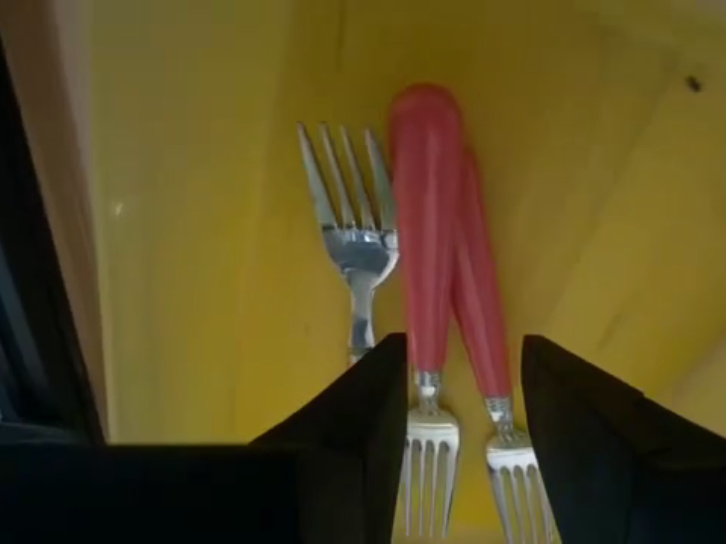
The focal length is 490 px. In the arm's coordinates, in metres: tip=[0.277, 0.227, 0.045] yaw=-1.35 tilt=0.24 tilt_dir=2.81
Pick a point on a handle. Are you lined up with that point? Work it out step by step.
Handle: at (424, 112)
Going straight down, the gripper lands at: (487, 256)
Gap right in the picture ~ -0.018 m
Gap up in the picture ~ 0.044 m
Picture right, in the arm's axes = (cos(yaw), sin(yaw)) = (cos(-1.35), sin(-1.35)) = (0.219, -0.976)
Picture up, in the arm's axes = (-sin(yaw), cos(yaw)) = (0.976, 0.219)
Move = gap right * picture right + gap up * picture up = -0.018 * (0.219, -0.976) + 0.044 * (0.976, 0.219) = (0.039, 0.027) m
Goal = tip + move = (0.277, 0.227) + (0.039, 0.027) = (0.316, 0.254) m
Length of the move = sqrt(0.039**2 + 0.027**2) = 0.047 m
Lined up (within 0.02 m)? 0.047 >= 0.02, so no
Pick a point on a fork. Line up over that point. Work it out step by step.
Fork: at (360, 244)
Going straight down, the gripper lands at: (487, 256)
Gap right in the picture ~ -0.039 m
Gap up in the picture ~ 0.003 m
Picture right, in the arm's axes = (cos(yaw), sin(yaw)) = (cos(-1.35), sin(-1.35)) = (0.219, -0.976)
Picture up, in the arm's axes = (-sin(yaw), cos(yaw)) = (0.976, 0.219)
Move = gap right * picture right + gap up * picture up = -0.039 * (0.219, -0.976) + 0.003 * (0.976, 0.219) = (-0.006, 0.039) m
Goal = tip + move = (0.277, 0.227) + (-0.006, 0.039) = (0.271, 0.266) m
Length of the move = sqrt((-0.006)**2 + 0.039**2) = 0.039 m
Lined up before moving (within 0.02 m)? 0.039 >= 0.02, so no
